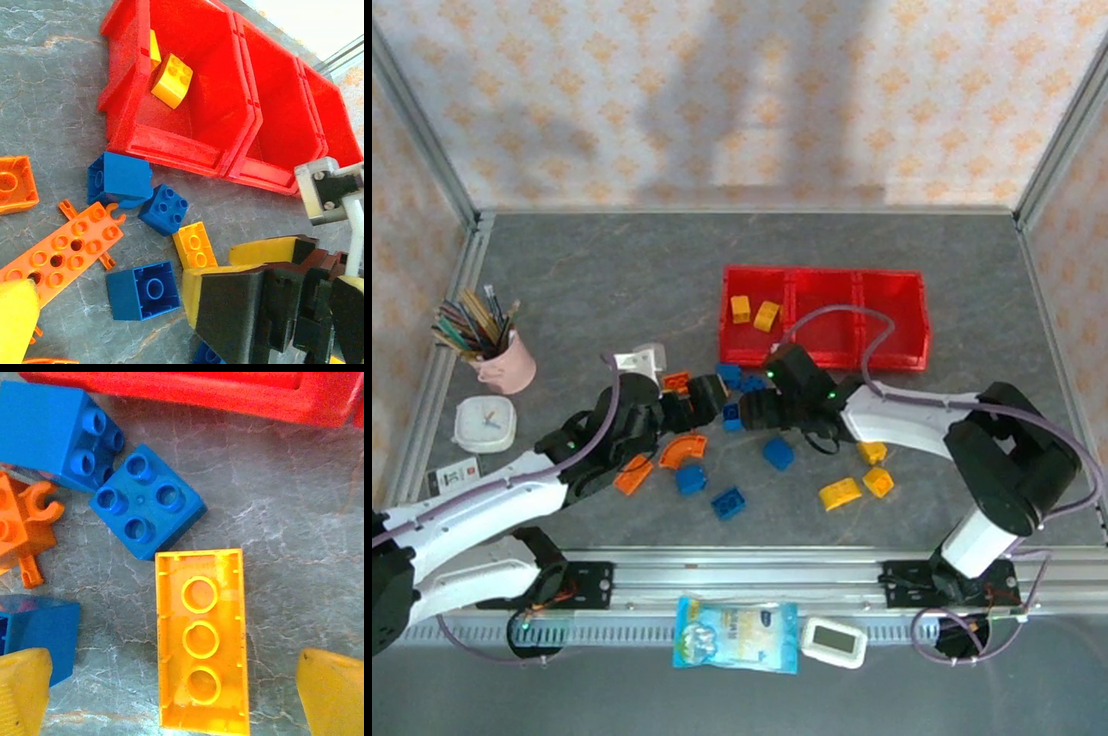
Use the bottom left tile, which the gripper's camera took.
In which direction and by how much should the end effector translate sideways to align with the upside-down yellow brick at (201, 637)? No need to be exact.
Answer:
Right 10 mm
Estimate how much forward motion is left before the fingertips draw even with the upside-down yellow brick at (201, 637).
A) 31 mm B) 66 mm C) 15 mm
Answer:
C
